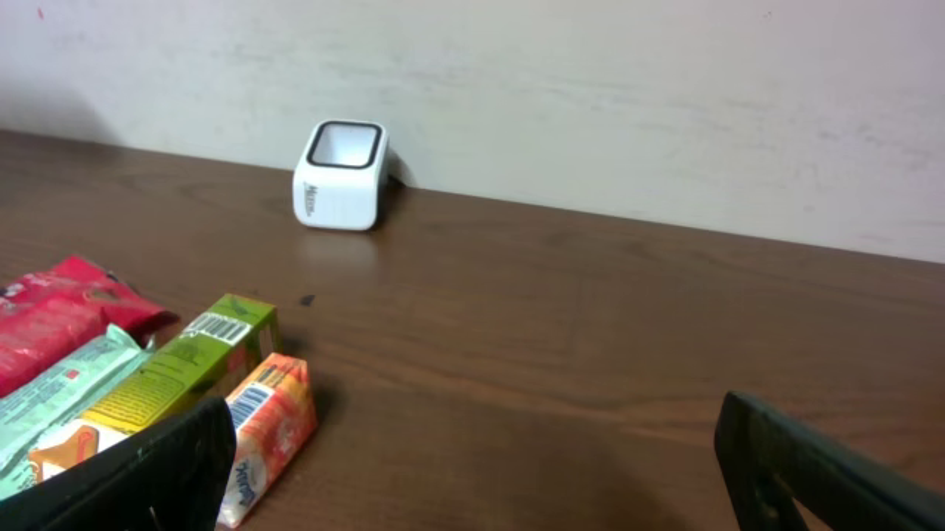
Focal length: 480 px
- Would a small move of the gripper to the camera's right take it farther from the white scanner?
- yes
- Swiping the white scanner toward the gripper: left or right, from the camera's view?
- right
